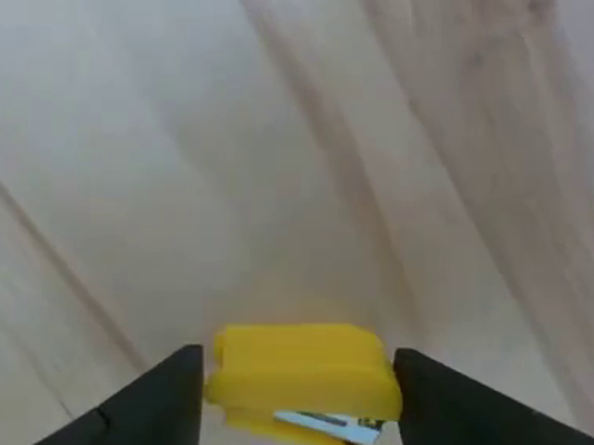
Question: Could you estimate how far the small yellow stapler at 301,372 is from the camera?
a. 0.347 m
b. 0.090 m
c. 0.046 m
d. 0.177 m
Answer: b

